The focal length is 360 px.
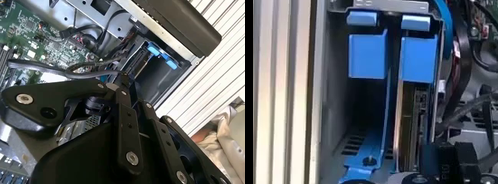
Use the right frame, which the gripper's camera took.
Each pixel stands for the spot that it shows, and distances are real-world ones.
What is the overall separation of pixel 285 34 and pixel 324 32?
0.187 metres

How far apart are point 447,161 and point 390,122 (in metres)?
0.114

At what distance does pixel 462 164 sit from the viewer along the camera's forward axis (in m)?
0.137

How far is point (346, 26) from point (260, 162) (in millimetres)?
244

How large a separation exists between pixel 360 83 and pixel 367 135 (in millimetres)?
52

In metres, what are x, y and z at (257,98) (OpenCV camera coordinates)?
(-0.123, 0.005, 0.399)

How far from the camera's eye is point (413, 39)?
0.206 m

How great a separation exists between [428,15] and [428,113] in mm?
61

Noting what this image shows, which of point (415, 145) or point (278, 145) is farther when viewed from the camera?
point (278, 145)

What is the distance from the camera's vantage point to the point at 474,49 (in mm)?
337

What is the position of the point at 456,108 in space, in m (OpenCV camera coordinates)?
(0.062, 0.012, 0.274)

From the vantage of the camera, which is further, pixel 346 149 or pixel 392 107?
pixel 346 149

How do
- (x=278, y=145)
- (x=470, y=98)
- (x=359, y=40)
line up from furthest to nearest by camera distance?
1. (x=278, y=145)
2. (x=470, y=98)
3. (x=359, y=40)

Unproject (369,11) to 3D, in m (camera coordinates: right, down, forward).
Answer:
(-0.003, -0.047, 0.208)

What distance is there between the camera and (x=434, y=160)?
0.151m

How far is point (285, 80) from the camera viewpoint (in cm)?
39.0

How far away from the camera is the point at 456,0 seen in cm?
26.8

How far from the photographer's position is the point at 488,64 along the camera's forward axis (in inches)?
13.30

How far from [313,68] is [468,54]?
0.343 feet

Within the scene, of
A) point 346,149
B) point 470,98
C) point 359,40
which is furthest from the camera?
point 470,98

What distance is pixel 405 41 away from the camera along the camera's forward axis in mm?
207

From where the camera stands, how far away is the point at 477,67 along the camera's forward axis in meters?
0.345

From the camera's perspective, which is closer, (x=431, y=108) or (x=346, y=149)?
(x=431, y=108)
